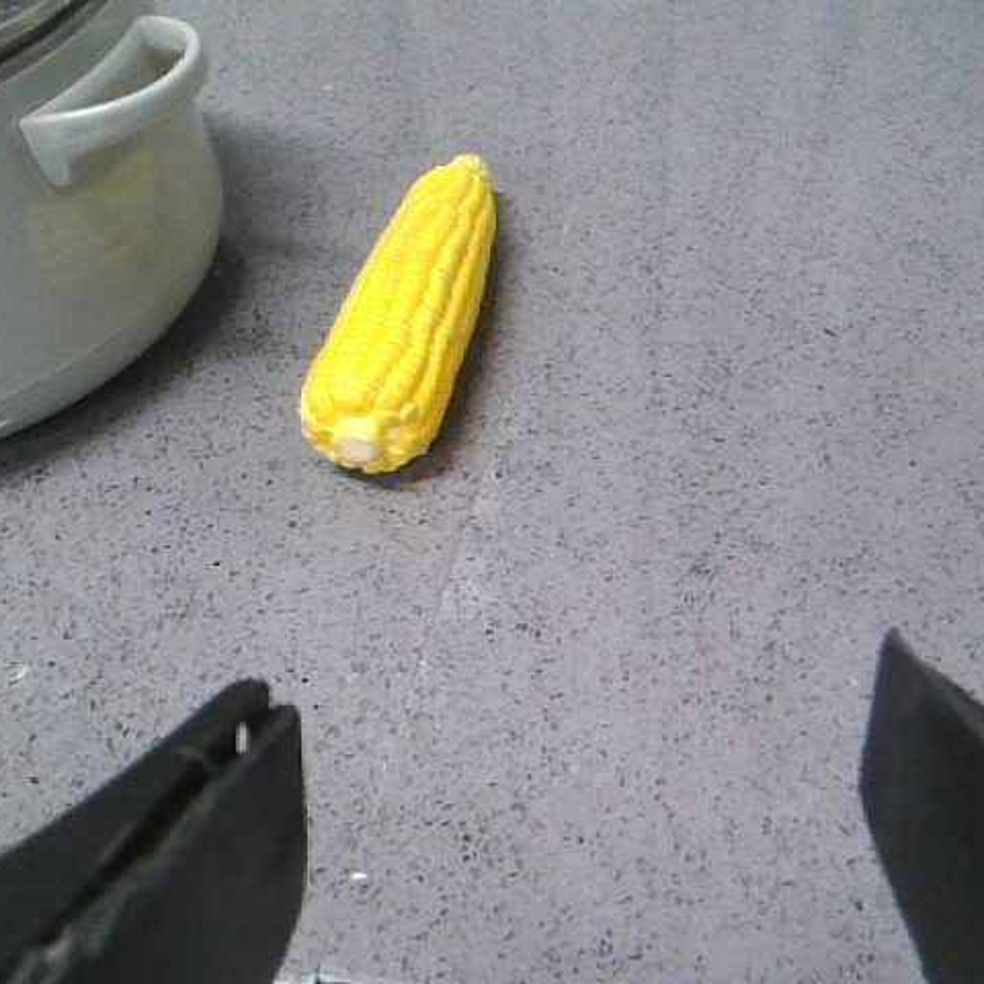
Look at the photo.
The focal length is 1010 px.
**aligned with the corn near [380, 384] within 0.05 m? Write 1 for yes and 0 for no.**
0

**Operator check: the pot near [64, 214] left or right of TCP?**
left

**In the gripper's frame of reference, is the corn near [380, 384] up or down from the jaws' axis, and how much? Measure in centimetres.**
2.3 down

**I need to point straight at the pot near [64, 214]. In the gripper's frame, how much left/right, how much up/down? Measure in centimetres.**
16.9 left / 3.1 up

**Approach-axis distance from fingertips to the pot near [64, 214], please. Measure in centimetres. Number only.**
24.8

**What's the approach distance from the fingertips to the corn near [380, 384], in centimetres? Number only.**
23.3

